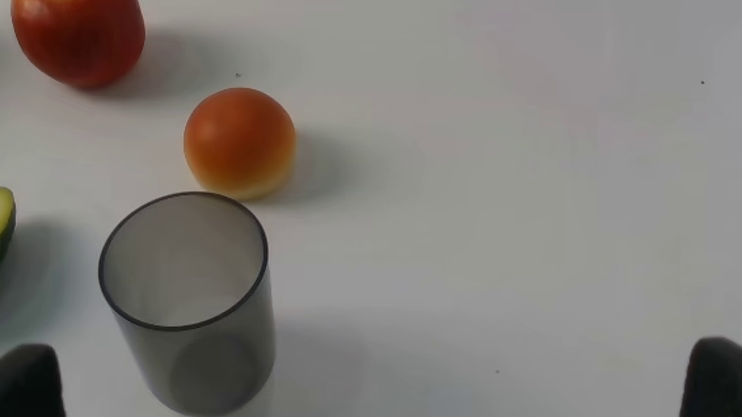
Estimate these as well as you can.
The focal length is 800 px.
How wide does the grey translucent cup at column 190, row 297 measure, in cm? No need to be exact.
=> Just about 6 cm.
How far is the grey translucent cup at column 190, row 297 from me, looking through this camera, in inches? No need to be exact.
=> Maybe 16 in.
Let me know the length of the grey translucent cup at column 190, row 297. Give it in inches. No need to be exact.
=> That's around 4 in.
